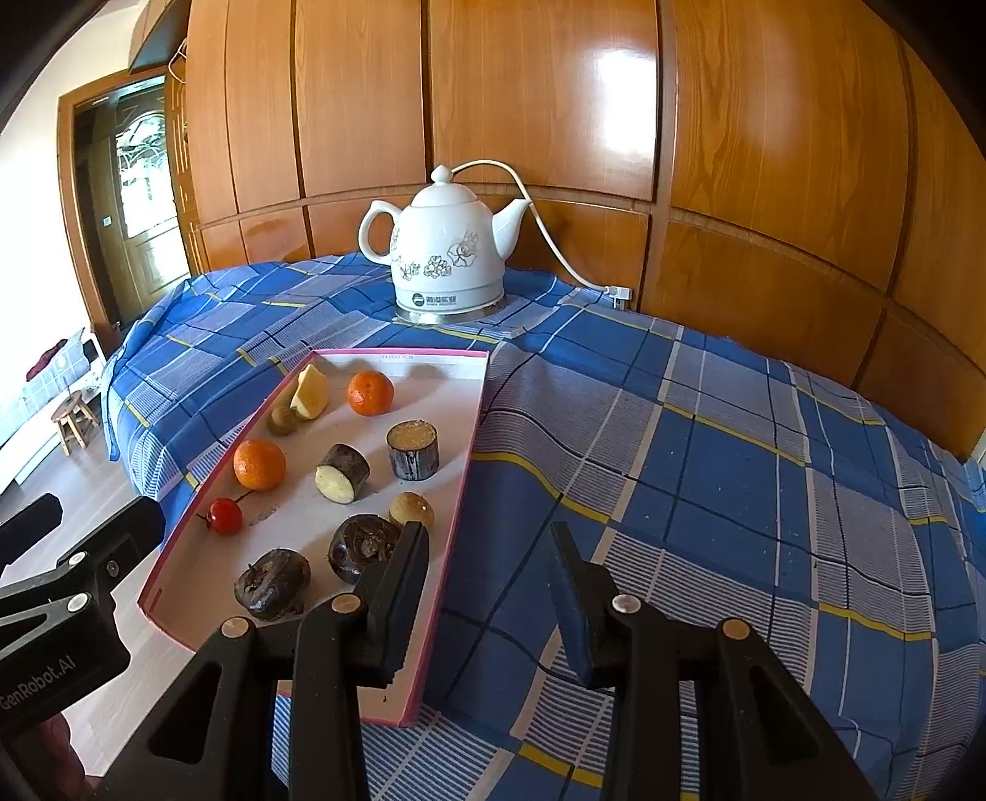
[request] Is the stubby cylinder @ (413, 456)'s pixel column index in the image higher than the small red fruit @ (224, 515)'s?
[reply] yes
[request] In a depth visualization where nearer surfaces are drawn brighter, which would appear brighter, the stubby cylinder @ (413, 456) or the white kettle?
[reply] the stubby cylinder
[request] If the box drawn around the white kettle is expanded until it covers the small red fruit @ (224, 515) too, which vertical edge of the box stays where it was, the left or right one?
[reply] right
